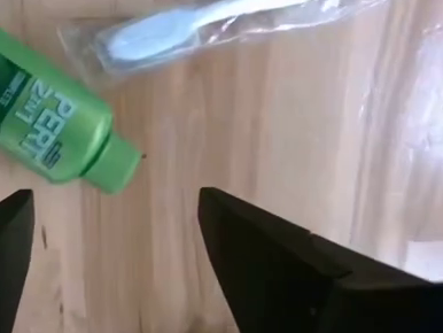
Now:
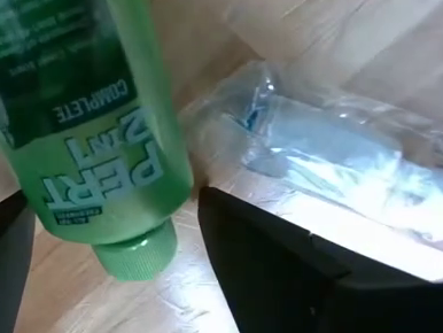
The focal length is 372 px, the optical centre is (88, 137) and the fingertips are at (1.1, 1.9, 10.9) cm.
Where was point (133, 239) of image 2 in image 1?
[100, 150]
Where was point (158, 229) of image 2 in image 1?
[110, 132]
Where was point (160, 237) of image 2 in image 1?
[114, 135]
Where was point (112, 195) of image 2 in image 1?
[57, 131]
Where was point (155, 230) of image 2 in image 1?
[109, 134]
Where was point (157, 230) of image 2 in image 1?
[110, 133]
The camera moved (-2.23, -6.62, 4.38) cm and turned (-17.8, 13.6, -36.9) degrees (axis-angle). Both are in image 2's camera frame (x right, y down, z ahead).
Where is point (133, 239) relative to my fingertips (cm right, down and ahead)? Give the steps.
Same point in image 1: (100, 150)
Lens distortion: small
Without the rotation = (100, 150) rotated by (17.8, -13.6, 36.9) degrees = (42, 15)
Shift in y = 15 - 239 = -224 px
Pixels from centre = 15 - 137 = -122 px
Depth = (focal length * move down - pixels from centre * move ahead) / shift = (372 * (-6.62) - (-122) * 4.38) / (-224) = (-2462.64 - (-534.36)) / (-224) = -1928.28 / (-224) = 8.6 cm
Right of the camera = (x - centre x) * depth / focal length = (133 - 88) * 8.6 / 372 = 1.0 cm
Down from the camera = (y - centre y) * depth / focal length = (239 - 137) * 8.6 / 372 = 2.4 cm
From the fingertips = (right, down, depth) - fingertips = (1.0, 2.4, 8.6) - (1.1, 1.9, 10.9) = (-0.1, 0.5, -2.3) cm
Between the fingers? yes
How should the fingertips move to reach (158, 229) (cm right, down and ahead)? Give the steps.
Same point in image 1: (110, 132)
Lens distortion: small
Without the rotation = (110, 132) rotated by (17.8, -13.6, 36.9) degrees = (62, 6)
Shift in y = 6 - 229 = -223 px
Pixels from centre = 6 - 137 = -131 px
Depth = (focal length * move down - pixels from centre * move ahead) / shift = (372 * (-6.62) - (-131) * 4.38) / (-223) = (-2462.64 - (-573.78)) / (-223) = -1888.86 / (-223) = 8.5 cm
Right of the camera = (x - centre x) * depth / focal length = (158 - 88) * 8.5 / 372 = 1.6 cm
Down from the camera = (y - centre y) * depth / focal length = (229 - 137) * 8.5 / 372 = 2.1 cm
From the fingertips = (right, down, depth) - fingertips = (1.6, 2.1, 8.5) - (1.1, 1.9, 10.9) = (0.5, 0.2, -2.4) cm
Between the fingers? yes
